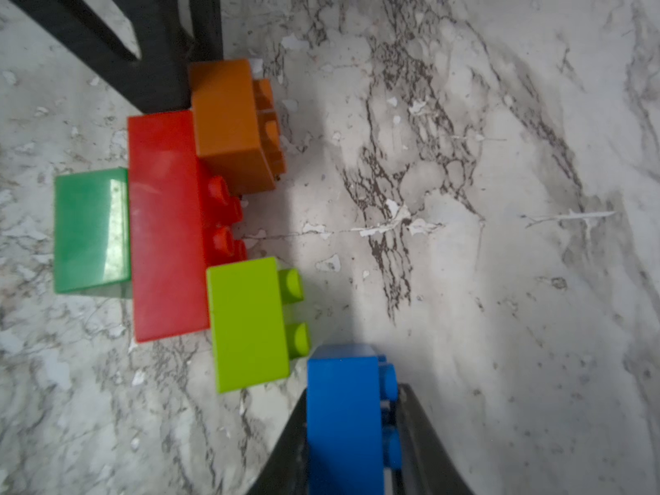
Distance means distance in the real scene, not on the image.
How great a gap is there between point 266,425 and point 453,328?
78 millimetres

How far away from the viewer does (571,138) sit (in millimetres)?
127

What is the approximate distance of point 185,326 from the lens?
0.255 ft

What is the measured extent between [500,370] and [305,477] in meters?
0.081

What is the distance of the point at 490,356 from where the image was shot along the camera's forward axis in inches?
4.19

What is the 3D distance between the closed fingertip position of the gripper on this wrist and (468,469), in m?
0.050

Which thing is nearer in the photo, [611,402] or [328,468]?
[328,468]

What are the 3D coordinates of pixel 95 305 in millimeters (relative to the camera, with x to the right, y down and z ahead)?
(-86, 20, 109)

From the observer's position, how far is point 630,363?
0.106 metres

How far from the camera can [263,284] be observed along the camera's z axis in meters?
0.079

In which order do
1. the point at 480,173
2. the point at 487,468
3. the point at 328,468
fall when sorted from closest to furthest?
the point at 328,468
the point at 487,468
the point at 480,173

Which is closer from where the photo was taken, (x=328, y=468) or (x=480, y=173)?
(x=328, y=468)

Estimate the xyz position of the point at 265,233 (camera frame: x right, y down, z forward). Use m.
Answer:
(-0.026, -0.005, 0.115)

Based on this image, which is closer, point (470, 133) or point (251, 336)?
point (251, 336)

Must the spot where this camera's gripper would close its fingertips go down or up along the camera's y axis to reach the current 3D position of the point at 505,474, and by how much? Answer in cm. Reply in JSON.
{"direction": "down", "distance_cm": 2.8}

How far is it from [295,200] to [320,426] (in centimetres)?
7.7

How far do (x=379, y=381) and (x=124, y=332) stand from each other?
0.306 ft

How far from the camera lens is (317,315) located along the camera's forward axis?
10.9 centimetres

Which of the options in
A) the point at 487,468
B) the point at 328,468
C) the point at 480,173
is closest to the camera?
the point at 328,468

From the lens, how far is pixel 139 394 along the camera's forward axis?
4.06 inches

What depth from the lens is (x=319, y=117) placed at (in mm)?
126

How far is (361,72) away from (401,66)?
21 mm

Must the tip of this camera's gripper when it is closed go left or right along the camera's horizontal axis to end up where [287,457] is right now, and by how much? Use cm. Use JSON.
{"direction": "left", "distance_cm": 1.8}

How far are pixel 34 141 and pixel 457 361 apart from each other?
0.620 ft

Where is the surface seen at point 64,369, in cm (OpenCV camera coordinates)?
(-9.3, 4.0, 10.5)

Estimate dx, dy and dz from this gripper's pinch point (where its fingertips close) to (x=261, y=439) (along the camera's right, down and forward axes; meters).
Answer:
(-0.032, 0.013, 0.005)

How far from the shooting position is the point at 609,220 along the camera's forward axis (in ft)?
0.389
